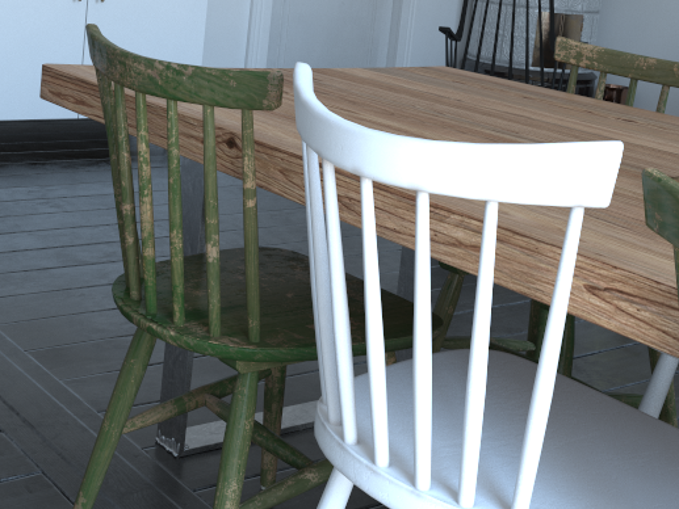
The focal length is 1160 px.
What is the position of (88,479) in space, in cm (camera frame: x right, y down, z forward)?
(-39, 35, 186)

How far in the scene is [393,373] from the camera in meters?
1.56

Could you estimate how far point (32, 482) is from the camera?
6.79ft

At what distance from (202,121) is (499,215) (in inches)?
20.8

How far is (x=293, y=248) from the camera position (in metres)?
3.68

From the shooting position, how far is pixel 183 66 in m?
1.45

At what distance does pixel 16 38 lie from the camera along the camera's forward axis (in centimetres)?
445

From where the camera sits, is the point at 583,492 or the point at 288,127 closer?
the point at 583,492

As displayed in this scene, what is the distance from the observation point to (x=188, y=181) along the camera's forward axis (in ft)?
6.97

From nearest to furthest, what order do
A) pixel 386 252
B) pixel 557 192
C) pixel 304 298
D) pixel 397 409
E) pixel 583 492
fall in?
pixel 557 192, pixel 583 492, pixel 397 409, pixel 304 298, pixel 386 252

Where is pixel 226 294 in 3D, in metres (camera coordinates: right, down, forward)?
(-0.17, 0.06, 1.77)

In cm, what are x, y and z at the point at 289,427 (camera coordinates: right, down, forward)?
(-10, 34, 240)

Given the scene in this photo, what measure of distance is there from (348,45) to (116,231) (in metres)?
3.08

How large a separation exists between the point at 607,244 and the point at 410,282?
1.38 metres

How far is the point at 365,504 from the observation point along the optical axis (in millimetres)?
2167

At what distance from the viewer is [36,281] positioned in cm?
307

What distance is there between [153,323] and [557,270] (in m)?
0.65

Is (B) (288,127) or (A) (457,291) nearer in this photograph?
(B) (288,127)

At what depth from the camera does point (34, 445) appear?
2.19 meters

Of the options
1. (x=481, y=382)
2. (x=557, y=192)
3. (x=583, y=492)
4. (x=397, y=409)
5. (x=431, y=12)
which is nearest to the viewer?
(x=557, y=192)

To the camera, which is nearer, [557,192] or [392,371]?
[557,192]

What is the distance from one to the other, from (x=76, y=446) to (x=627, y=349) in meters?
1.57

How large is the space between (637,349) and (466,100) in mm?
1255
